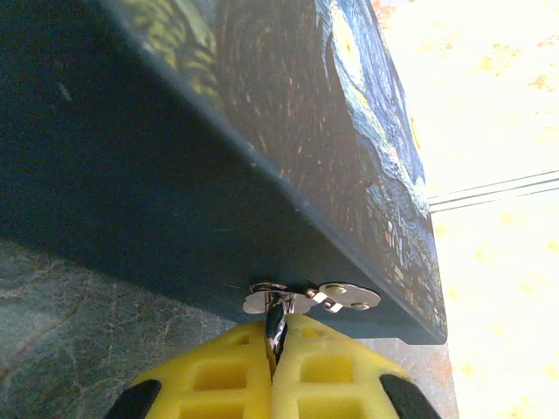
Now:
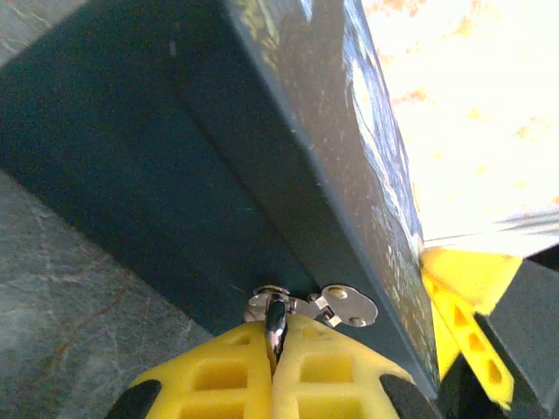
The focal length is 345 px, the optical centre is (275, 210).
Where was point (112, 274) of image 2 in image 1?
[64, 282]
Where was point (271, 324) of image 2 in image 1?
on the gripper
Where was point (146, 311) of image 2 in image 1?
[111, 317]
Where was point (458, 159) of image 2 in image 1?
[469, 116]
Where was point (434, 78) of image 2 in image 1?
[441, 28]
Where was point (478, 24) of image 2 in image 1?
out of view
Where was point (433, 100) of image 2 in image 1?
[440, 54]
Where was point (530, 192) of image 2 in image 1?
[548, 146]
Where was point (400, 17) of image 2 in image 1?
out of view
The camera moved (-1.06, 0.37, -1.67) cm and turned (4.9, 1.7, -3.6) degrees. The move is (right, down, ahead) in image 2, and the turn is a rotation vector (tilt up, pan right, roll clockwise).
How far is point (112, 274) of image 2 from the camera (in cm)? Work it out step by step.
Same point in image 1: (64, 282)
Lens distortion: small
Without the rotation = (64, 282) rotated by (-4.9, -1.7, 3.6) degrees = (40, 301)
Parallax in x = 40 - 112 = -72 px
Pixels from centre = 40 - 275 = -235 px
Depth = (focal length * move right - pixels from centre * move ahead) / parallax = (345 * (-1.06) - (-235) * (-1.67)) / (-72) = (-365.7 - 392.45) / (-72) = -758.15 / (-72) = 10.5 cm
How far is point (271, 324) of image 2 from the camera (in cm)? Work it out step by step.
Same point in image 1: it moves with the camera, so can't triangulate
Depth: about 8.2 cm
